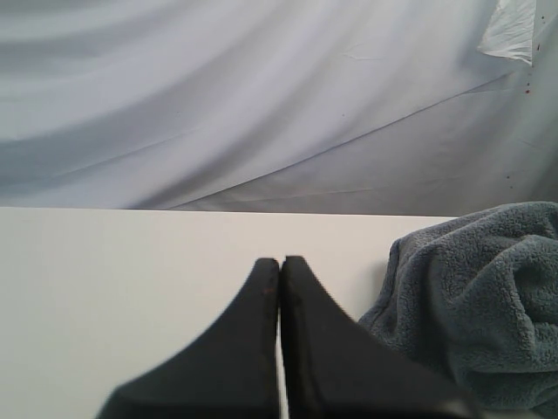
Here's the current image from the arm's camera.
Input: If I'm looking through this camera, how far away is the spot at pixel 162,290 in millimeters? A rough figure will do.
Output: 348
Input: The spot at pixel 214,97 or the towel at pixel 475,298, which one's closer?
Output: towel at pixel 475,298
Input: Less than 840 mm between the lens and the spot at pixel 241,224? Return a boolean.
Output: true
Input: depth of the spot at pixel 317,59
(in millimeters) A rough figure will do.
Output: 667
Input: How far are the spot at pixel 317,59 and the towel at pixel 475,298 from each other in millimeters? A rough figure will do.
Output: 519
